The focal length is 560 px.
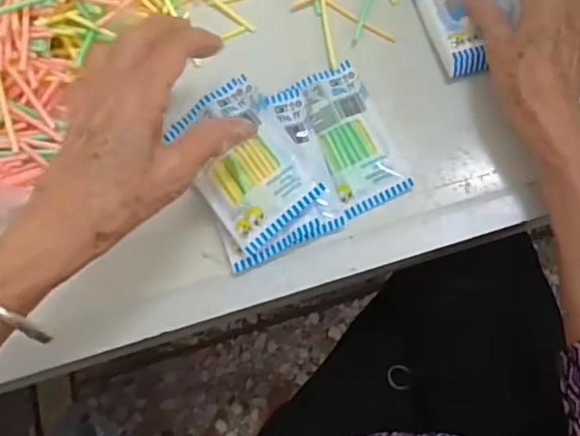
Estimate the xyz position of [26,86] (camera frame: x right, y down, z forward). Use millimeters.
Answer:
(-170, -88, 399)

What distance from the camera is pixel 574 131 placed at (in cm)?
31.6

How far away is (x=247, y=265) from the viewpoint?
0.378m

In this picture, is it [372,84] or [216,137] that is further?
[372,84]

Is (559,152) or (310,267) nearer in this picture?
(559,152)

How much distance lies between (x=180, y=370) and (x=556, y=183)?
82.5 centimetres

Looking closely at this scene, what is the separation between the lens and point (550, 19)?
316 millimetres

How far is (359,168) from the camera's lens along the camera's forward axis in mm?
376

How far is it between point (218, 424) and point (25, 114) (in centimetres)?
71.5

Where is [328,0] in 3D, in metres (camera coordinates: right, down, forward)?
(0.030, -0.165, 0.412)

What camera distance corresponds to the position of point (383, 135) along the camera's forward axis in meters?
0.382

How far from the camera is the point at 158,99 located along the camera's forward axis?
0.293 meters

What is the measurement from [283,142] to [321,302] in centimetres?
66.8

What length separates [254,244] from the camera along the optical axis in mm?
363

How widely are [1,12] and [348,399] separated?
385mm

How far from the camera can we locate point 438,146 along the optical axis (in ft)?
1.241

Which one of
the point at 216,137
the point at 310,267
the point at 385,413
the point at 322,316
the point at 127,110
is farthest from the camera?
the point at 322,316

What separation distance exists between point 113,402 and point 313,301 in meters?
0.368

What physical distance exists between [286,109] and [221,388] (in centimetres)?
71.4

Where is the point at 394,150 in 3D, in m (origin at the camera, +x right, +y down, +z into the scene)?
(0.073, -0.047, 0.379)

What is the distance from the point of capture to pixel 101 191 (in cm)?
27.2

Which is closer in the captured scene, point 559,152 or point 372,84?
point 559,152

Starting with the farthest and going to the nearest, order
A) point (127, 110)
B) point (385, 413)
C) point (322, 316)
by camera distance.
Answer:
point (322, 316) → point (385, 413) → point (127, 110)
